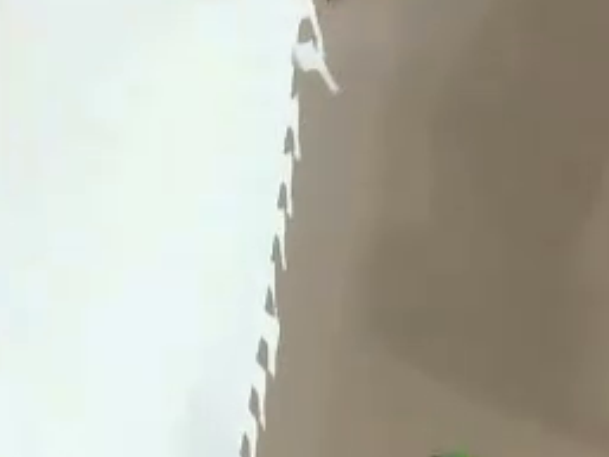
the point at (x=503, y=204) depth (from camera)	306 mm
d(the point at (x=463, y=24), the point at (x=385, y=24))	41 mm
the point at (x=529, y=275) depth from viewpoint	302 mm
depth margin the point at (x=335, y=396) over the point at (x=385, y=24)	58 mm
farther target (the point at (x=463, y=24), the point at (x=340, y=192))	The point at (x=340, y=192)
